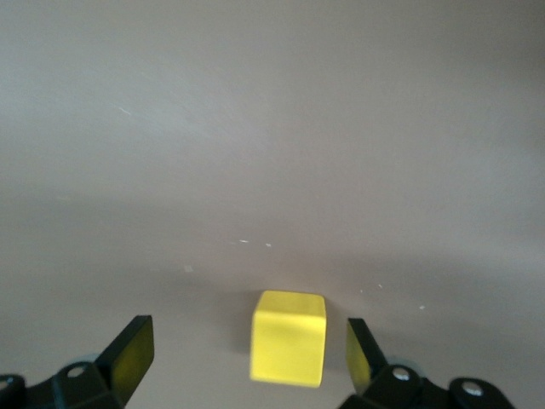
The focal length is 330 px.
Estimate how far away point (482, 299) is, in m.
0.25
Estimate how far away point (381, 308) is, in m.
0.26
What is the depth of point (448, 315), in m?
0.25
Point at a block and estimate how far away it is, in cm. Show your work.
Location: (289, 338)
Edges: (284, 383), (292, 291)
Apparent span = sqrt((292 - 284)^2 + (383 - 291)^2) = 92 px
Real span: about 6.5 cm
Distance from the camera = focal length * real span / apparent span = 330 * 6.5 / 92 = 23.3 cm
